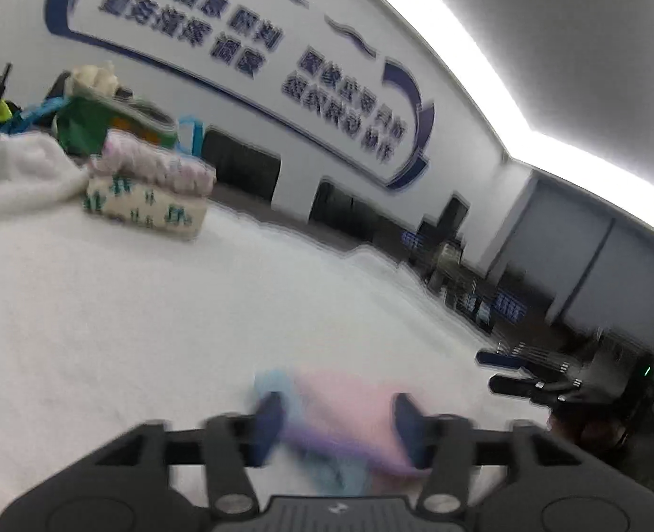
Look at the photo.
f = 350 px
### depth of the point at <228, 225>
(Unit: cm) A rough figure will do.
Around 65 cm.

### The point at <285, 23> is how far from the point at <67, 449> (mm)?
Just about 3028 mm.

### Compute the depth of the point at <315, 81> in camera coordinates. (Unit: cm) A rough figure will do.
About 272 cm.

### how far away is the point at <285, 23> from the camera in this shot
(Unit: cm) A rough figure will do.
Around 233 cm.

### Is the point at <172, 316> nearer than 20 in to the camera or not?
Yes.

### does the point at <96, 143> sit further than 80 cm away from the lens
No.

